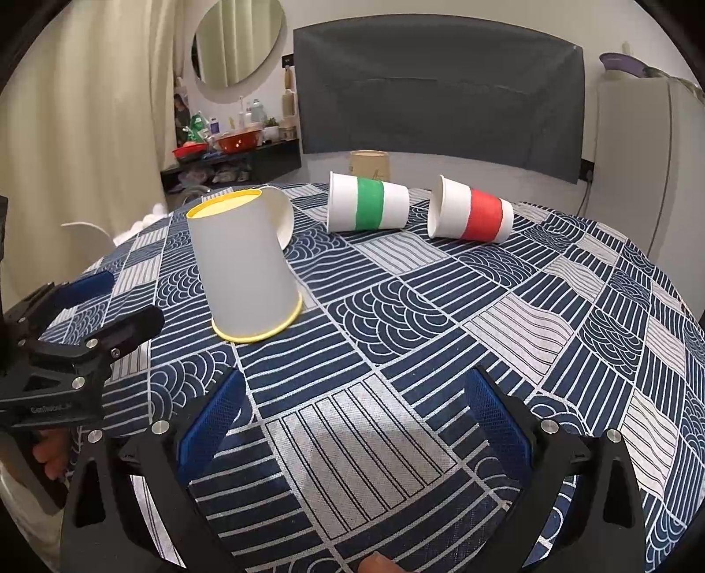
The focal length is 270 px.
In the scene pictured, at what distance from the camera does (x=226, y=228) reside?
141 millimetres

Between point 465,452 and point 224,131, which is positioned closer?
point 465,452

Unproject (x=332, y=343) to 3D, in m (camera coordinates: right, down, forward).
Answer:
(-0.012, 0.033, 0.177)

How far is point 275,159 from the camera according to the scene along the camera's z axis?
92.3cm

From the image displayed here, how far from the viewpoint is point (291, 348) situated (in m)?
0.175

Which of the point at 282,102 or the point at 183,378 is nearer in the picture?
the point at 183,378

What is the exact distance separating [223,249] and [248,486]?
131 millimetres

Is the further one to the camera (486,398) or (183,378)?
(183,378)

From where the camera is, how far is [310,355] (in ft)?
0.556

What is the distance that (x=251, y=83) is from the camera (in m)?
0.897

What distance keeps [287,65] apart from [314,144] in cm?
40.9

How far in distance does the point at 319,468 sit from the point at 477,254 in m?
0.253

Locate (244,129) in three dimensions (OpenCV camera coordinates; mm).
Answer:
(-484, -751, 1008)

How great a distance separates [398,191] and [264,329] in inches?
8.36

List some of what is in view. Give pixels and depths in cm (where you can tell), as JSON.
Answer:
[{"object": "green band", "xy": [368, 208]}, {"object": "red band", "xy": [474, 216]}, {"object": "brown cup", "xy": [369, 164], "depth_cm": 31.3}]

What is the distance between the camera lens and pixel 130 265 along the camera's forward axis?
11.71 inches

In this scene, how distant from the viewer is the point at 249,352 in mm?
172

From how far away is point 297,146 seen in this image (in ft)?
3.381
